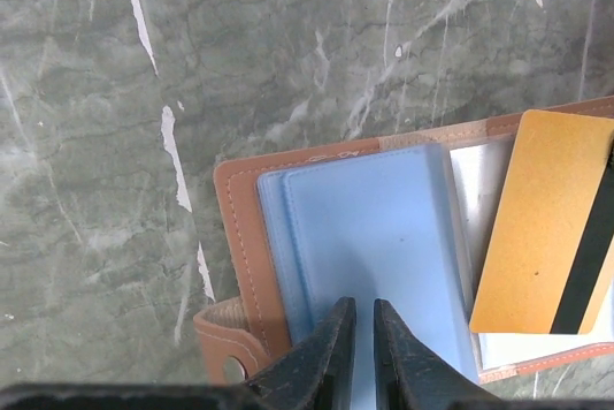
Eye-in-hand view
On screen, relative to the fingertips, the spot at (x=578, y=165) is higher.
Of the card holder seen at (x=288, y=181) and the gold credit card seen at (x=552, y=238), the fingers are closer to the card holder.
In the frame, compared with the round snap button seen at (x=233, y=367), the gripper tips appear higher.
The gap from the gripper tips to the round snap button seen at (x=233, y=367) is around 2 in.
